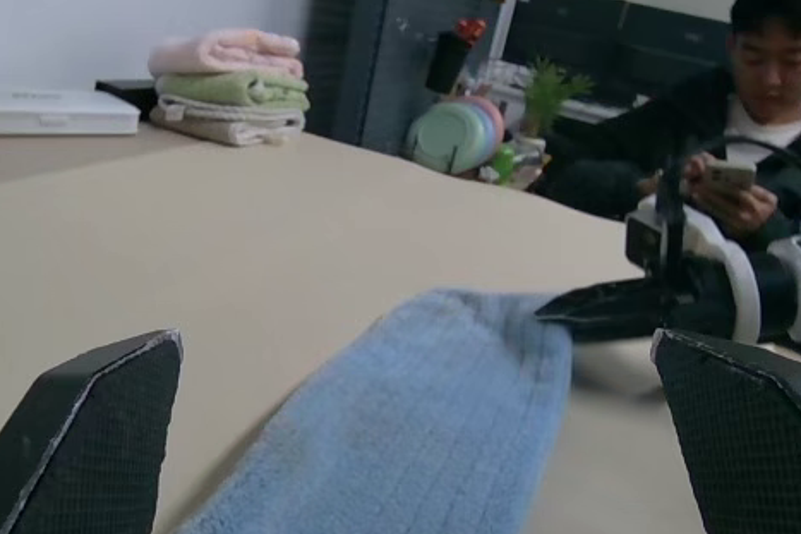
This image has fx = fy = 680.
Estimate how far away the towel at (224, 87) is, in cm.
84.0
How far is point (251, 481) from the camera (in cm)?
23.9
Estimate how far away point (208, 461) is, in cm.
26.1
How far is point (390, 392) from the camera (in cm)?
31.5
